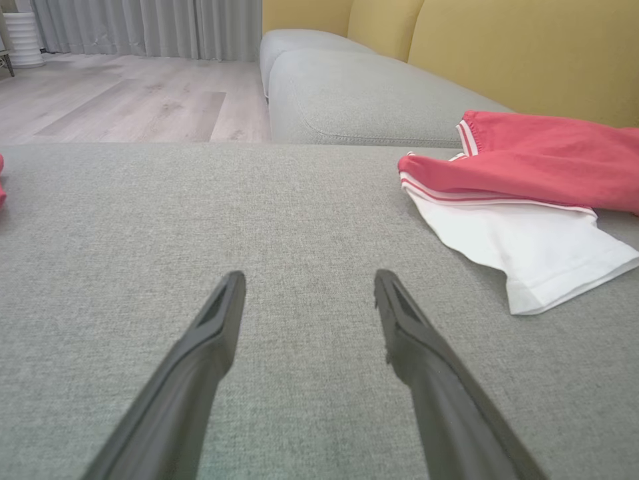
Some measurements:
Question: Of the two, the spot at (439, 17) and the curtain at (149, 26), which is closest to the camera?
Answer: the spot at (439, 17)

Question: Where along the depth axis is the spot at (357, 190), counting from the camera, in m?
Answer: approximately 0.274m

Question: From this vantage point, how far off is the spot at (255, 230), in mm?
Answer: approximately 216mm

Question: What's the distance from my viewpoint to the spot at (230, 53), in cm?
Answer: approximately 318.0cm

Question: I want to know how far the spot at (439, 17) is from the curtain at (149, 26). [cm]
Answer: approximately 288.1cm

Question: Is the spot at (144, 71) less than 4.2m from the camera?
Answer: yes

